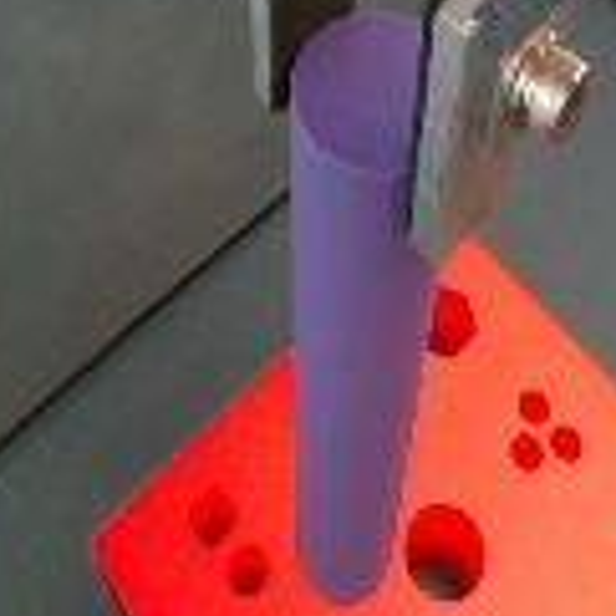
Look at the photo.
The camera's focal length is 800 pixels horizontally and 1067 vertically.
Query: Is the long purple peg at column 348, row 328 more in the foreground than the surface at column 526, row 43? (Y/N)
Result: N
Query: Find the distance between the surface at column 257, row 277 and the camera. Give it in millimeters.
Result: 481
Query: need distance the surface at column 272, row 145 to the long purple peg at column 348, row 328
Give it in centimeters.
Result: 33.2
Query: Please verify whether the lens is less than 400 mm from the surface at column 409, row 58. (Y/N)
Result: Y
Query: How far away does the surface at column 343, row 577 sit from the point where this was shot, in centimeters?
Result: 26.5
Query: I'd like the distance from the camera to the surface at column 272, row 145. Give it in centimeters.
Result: 49.6
